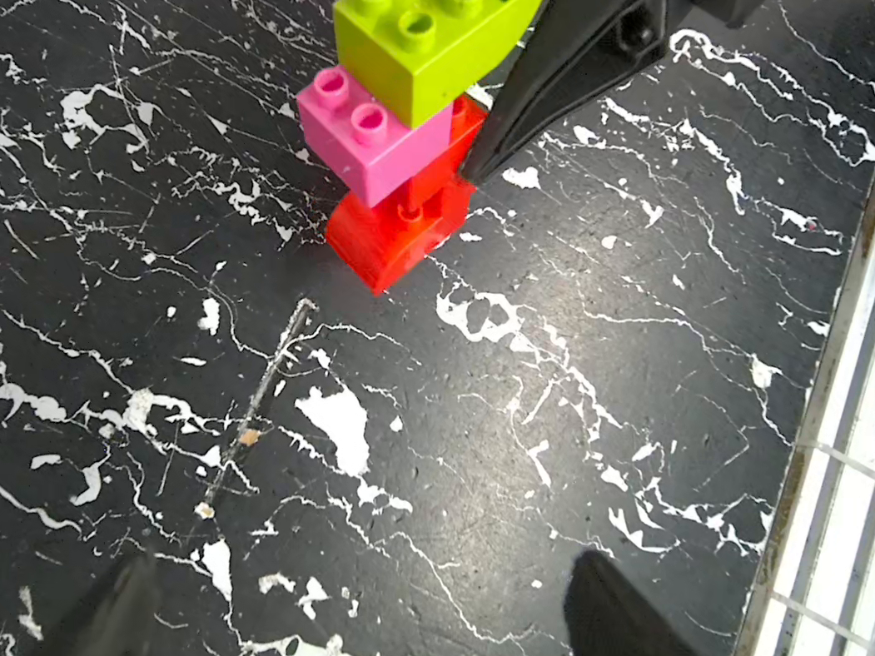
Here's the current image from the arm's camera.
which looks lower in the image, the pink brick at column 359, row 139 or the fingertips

the fingertips

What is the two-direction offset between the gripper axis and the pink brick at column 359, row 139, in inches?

0.1 inches left, then 2.1 inches up

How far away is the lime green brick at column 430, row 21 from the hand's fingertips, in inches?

4.3 inches

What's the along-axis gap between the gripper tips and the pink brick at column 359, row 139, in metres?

0.074 metres

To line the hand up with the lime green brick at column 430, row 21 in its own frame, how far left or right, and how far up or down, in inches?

0.6 inches right, then 3.1 inches up

